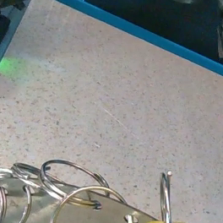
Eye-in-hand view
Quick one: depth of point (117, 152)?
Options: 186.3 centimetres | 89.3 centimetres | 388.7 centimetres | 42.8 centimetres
42.8 centimetres
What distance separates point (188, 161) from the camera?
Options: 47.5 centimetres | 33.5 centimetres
47.5 centimetres
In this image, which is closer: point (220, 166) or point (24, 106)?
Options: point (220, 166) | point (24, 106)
point (24, 106)
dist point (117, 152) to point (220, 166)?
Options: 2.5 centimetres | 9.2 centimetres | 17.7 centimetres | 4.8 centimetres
17.7 centimetres
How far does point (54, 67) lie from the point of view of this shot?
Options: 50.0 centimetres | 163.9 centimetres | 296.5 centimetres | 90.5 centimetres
50.0 centimetres
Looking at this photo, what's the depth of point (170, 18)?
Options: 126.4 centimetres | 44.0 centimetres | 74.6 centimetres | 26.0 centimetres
74.6 centimetres
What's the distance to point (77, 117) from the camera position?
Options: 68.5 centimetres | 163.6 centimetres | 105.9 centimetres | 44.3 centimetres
44.3 centimetres
